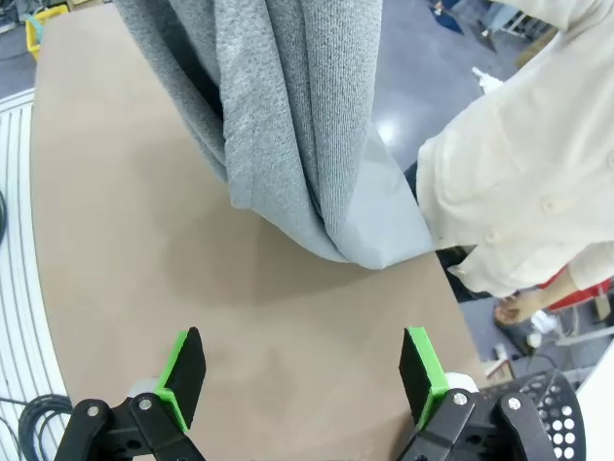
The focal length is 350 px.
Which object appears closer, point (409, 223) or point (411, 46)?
point (409, 223)

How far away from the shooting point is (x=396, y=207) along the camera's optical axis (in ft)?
1.871

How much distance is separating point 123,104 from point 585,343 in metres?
2.886

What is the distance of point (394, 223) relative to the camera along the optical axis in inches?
21.23

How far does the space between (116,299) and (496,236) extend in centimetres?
56.7

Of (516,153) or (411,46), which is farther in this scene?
(411,46)

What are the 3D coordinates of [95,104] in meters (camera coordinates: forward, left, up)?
(0.481, 0.344, 0.208)

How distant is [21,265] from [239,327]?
420 millimetres

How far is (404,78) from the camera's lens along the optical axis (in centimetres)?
213.8

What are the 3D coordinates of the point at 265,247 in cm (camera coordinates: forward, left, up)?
(48.6, 5.7, -2.3)

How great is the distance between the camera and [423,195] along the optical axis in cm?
65.5

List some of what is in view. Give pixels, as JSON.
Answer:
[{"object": "pants", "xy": [288, 122]}, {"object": "basket", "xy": [542, 403]}]

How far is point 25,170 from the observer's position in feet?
1.734

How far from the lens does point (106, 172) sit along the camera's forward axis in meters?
0.450

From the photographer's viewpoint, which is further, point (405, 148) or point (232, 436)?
point (405, 148)

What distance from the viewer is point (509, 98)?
46.1 cm

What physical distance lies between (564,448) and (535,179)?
0.396 meters

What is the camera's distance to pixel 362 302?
500 mm
